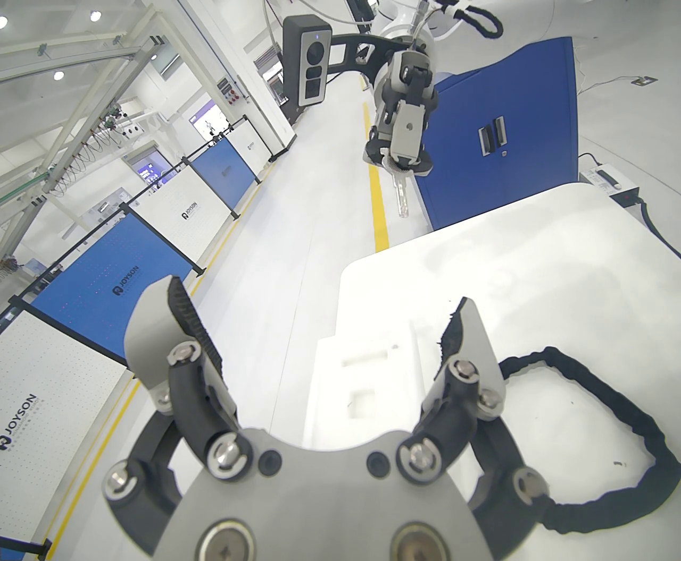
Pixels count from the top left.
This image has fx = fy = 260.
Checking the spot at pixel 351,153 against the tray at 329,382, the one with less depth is the tray at 329,382.
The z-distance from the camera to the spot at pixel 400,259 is 0.65 m.
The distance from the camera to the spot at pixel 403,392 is 0.39 m.
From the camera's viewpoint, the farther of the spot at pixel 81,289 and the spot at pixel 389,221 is the spot at pixel 81,289.
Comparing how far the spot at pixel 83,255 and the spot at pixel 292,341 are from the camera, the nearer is the spot at pixel 292,341.
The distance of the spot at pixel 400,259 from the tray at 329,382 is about 0.36 m.
